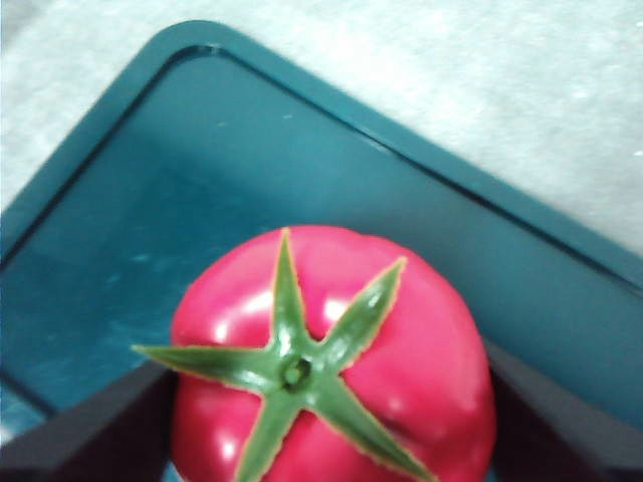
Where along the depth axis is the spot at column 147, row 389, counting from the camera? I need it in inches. 3.6
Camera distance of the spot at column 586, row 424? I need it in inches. 3.0
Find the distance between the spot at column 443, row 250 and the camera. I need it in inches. 6.3
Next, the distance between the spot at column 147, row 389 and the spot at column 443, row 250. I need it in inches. 4.2
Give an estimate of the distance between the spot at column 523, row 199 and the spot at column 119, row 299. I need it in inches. 5.7
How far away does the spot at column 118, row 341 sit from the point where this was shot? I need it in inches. 6.0
